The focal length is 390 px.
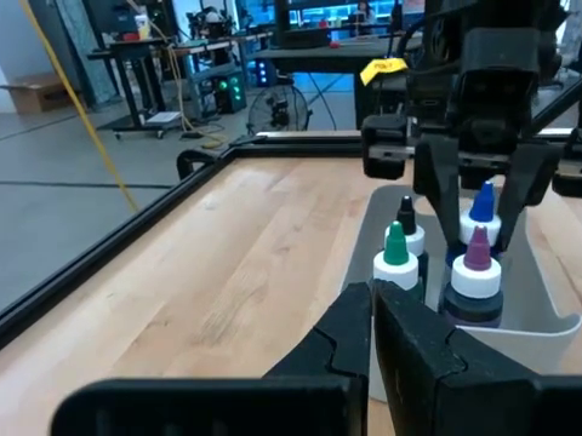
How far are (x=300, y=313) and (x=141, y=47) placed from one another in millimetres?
3905

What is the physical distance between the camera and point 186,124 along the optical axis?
3.93 meters

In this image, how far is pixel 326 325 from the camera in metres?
0.08

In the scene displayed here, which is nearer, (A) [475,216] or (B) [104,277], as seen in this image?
(A) [475,216]

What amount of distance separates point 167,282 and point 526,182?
34.9cm

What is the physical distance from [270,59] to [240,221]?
2.800 feet

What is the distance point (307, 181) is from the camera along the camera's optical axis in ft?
2.07

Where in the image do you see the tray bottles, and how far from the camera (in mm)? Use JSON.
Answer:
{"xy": [475, 271], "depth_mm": 221}

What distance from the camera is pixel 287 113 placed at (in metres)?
3.31

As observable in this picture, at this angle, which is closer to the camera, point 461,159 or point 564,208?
point 461,159

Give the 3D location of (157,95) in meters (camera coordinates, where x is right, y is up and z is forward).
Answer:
(-1.365, 1.265, 4.195)

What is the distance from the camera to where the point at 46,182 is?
10.481 ft

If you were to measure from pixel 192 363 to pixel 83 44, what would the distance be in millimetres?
5317

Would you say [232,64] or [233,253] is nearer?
[233,253]

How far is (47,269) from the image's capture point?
6.691ft

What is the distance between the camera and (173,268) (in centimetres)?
44.9

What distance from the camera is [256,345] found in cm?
32.8

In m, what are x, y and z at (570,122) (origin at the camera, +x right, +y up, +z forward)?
(0.529, 0.181, 0.690)
